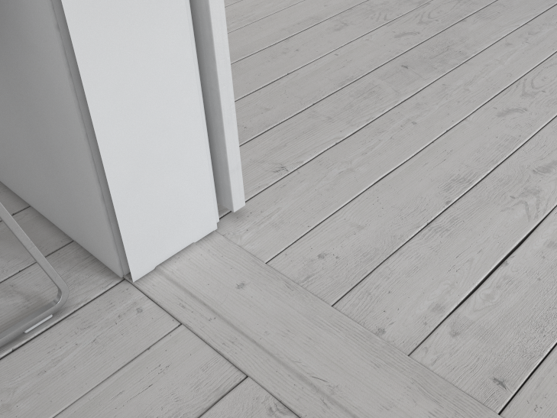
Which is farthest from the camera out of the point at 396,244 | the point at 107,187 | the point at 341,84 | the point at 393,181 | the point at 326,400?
the point at 341,84

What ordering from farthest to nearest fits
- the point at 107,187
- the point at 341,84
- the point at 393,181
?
the point at 341,84
the point at 393,181
the point at 107,187

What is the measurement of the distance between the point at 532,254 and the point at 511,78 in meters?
0.74

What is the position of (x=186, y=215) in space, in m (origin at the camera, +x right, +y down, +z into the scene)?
(-0.18, 0.01, 1.34)

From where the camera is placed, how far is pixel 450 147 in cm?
162

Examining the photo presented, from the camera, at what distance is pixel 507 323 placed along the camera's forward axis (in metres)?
1.18

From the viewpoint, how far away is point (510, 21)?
85.7 inches

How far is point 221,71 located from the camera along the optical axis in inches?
48.4

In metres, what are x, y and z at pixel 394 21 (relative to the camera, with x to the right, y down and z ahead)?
(0.38, -0.62, 2.21)

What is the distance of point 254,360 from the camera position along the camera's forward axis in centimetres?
115

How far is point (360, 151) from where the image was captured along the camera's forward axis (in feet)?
5.33

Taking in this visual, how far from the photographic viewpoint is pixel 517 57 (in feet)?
6.47

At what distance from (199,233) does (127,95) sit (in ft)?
1.22

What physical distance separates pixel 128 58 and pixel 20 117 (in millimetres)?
332

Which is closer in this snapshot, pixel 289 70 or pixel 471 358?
pixel 471 358

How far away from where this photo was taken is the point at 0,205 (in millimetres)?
1095

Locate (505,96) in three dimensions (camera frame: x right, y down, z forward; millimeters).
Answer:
(614, -304, 1797)

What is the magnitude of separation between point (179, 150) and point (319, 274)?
0.35m

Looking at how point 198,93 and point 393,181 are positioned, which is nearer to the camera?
point 198,93

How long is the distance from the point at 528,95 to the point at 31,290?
1.32 metres

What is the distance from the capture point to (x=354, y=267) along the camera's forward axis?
131 centimetres

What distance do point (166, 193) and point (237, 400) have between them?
1.33ft

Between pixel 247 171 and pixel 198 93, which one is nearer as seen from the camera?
pixel 198 93
